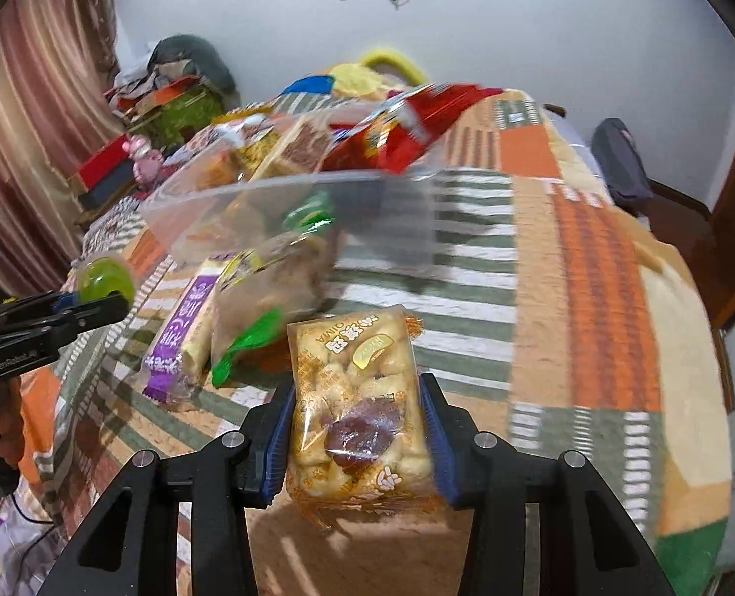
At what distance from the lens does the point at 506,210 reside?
21.7 centimetres

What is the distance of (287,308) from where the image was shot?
0.156 meters

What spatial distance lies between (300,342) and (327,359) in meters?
0.013

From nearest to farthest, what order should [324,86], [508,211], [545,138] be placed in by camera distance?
[508,211]
[545,138]
[324,86]

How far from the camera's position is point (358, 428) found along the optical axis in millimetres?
88

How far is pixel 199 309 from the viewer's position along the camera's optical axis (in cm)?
17.8

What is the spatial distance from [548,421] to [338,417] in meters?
0.104

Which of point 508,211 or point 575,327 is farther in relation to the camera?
point 508,211

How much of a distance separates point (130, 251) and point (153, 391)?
34.8 cm

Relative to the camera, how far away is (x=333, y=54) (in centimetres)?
116.8

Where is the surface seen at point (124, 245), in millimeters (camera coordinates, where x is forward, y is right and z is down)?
(385, -394, -90)

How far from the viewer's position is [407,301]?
0.185 m

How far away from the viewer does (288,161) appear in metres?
0.201

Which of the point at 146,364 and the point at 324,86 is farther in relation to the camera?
the point at 324,86

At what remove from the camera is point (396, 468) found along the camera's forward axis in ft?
0.260

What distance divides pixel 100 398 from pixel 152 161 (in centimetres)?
106.2

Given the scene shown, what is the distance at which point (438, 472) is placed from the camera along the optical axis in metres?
0.073

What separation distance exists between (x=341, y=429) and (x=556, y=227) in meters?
0.205

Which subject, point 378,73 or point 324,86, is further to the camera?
point 378,73

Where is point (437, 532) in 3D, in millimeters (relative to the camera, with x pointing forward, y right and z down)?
(96, 29, 94)

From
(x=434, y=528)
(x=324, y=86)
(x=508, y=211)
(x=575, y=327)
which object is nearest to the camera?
(x=434, y=528)

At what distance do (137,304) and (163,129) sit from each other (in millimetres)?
1538

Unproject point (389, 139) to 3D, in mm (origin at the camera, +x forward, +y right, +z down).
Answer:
(135, 11, -76)
